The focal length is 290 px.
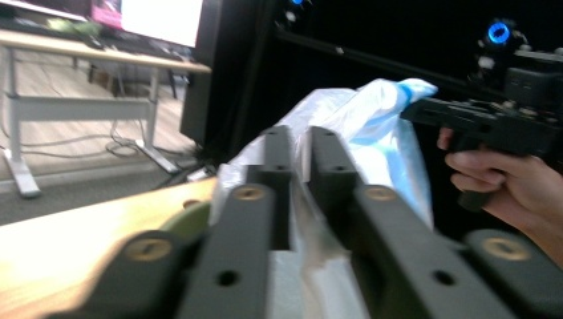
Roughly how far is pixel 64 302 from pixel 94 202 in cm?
132.4

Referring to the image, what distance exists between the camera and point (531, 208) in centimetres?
27.8

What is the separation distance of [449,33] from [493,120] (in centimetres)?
103.9

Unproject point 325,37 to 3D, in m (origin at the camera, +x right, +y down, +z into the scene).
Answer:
(0.226, -0.594, 1.408)

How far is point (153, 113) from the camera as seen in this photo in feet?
6.678

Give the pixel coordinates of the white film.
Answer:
[296,202]

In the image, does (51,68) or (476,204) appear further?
(51,68)

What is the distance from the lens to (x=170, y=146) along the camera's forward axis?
7.554ft

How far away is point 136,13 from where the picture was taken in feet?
5.396

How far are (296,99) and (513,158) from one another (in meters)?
1.372

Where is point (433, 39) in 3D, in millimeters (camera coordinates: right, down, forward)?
(599, -466, 1113)

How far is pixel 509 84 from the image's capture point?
272mm

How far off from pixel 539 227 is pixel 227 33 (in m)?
1.613

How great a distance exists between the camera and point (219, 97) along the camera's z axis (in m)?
1.833

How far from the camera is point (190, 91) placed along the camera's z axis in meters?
2.098

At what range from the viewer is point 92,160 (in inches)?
71.84

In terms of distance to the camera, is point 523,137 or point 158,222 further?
point 158,222

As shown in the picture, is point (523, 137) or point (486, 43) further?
point (486, 43)
